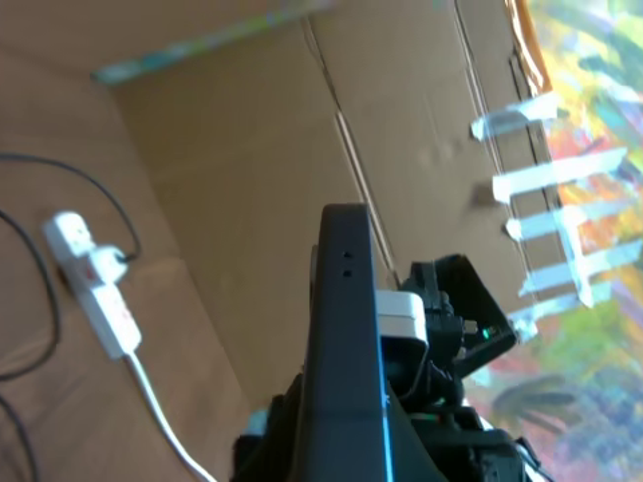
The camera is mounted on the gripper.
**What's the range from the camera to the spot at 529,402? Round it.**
1.06 metres

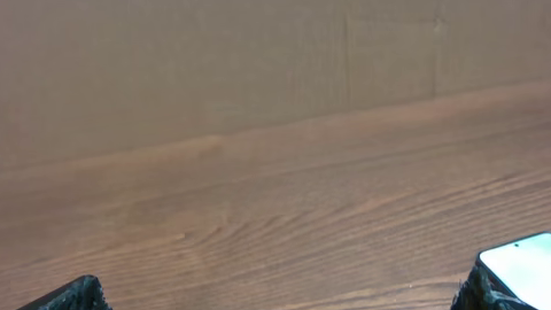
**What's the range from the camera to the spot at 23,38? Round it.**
0.54 metres

